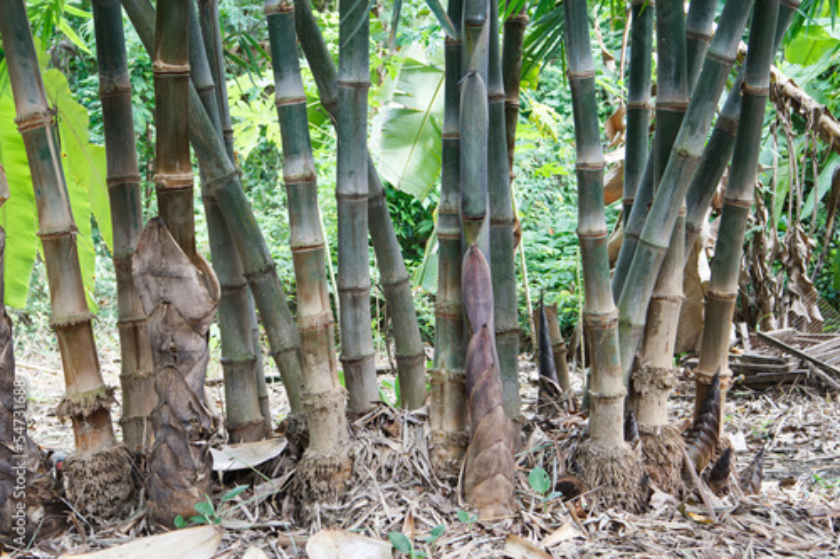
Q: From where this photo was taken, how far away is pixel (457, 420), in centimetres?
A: About 310.6 cm from the camera.
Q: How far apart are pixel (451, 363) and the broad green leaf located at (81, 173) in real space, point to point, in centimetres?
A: Straight line: 174.8 cm.
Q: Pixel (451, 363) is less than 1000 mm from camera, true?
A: No
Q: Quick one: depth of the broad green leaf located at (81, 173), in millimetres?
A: Somewhere near 3925 mm.
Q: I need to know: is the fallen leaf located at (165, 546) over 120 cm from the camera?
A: Yes
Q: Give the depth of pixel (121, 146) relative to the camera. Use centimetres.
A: The camera is 309.9 cm from pixel (121, 146).
